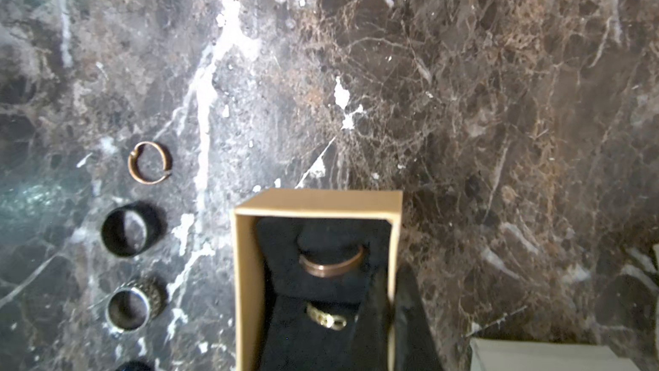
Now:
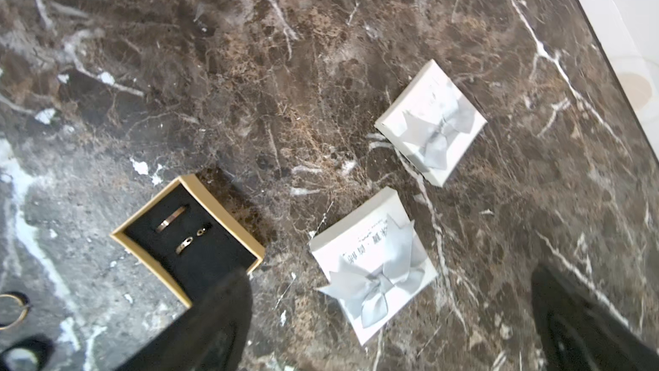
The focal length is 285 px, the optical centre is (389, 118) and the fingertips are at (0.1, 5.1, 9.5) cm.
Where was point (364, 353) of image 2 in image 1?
out of view
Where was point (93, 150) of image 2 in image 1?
[308, 42]
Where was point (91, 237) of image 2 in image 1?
[255, 142]
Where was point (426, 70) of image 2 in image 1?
out of view
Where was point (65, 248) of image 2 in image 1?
[227, 135]
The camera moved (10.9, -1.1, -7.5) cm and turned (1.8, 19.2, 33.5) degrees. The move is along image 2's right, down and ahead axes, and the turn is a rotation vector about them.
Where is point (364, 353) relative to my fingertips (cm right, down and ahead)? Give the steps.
In image 1: out of view, so can't triangulate
Estimated depth ≈ 23.8 cm
Right of the camera ≈ -2.1 cm
Down from the camera ≈ 18.4 cm
Offset = (right, down, depth) - fingertips = (-2.1, 18.4, 23.8) - (0.1, 5.1, 9.5) = (-2.2, 13.3, 14.3) cm
Would the fingertips close on that exact spot? no
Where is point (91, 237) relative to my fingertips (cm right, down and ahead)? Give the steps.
In image 1: (255, 142)
Lens distortion: small
Without the rotation = (255, 142) rotated by (-1.8, -19.2, -33.5) degrees = (167, 277)
Parallax in x = 167 - 91 = 76 px
Pixels from centre = 167 - 389 = -222 px
Depth = (focal length × move right - pixels from centre × move ahead) / parallax = (285 × 10.9 - (-222) × (-7.5)) / 76 = (3106.5 - 1665) / 76 = 1441.5 / 76 = 19.0 cm
Right of the camera ≈ -20.0 cm
Down from the camera ≈ 7.4 cm
Offset = (right, down, depth) - fingertips = (-20.0, 7.4, 19.0) - (0.1, 5.1, 9.5) = (-20.1, 2.3, 9.5) cm
Would the fingertips close on that exact spot? no
